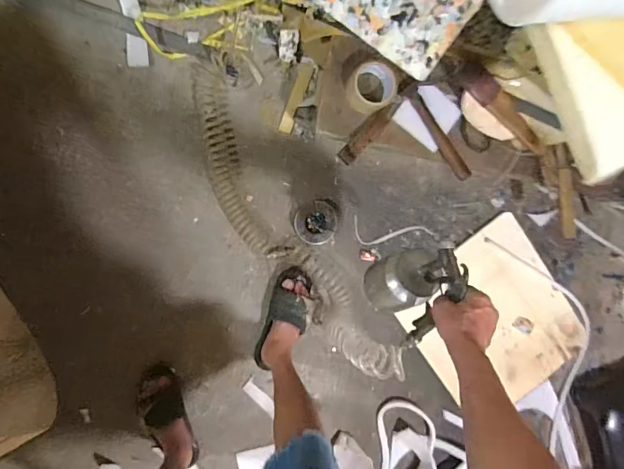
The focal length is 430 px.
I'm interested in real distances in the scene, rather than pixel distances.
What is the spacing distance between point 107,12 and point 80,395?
3.234 ft

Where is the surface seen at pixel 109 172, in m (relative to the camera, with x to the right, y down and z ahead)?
(-0.506, -0.154, 1.045)

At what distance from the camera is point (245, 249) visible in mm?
1090

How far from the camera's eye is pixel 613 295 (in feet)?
4.322

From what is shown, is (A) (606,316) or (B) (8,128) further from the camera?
(A) (606,316)

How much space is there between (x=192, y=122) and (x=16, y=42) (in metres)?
0.494

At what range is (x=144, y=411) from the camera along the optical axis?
3.479 feet

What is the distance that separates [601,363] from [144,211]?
4.563 feet

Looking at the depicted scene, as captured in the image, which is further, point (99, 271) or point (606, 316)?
point (606, 316)

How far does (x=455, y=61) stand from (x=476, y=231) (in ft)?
1.578

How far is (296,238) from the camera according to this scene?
44.34 inches

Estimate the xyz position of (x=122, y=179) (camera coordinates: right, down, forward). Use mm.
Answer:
(-476, -139, 1050)

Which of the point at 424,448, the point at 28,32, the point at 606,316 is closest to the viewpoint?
the point at 28,32

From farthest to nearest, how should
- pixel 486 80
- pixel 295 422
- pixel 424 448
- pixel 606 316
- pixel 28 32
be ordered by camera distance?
1. pixel 606 316
2. pixel 424 448
3. pixel 28 32
4. pixel 486 80
5. pixel 295 422

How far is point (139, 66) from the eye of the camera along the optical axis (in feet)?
3.391

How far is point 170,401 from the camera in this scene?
1092 millimetres

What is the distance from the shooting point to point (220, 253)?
1091 mm

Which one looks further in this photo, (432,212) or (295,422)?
(432,212)

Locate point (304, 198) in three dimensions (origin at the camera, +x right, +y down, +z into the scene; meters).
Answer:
(-0.021, -0.092, 1.111)

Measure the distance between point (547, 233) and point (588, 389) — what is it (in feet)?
1.498

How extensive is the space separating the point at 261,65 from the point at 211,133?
22.0 centimetres

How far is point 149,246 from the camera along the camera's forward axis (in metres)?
1.081

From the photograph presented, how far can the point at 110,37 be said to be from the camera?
3.393 feet
